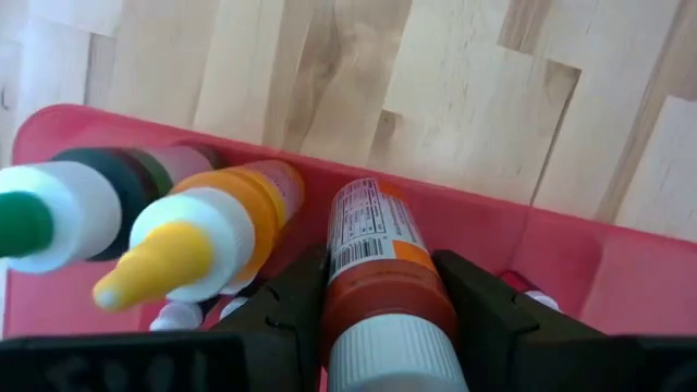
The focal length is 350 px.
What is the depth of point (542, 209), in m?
0.18
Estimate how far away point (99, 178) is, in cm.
9.4
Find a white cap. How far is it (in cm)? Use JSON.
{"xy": [393, 353], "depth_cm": 6.4}
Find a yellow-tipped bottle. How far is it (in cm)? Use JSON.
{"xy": [158, 267], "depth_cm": 7.3}
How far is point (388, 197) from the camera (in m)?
0.12
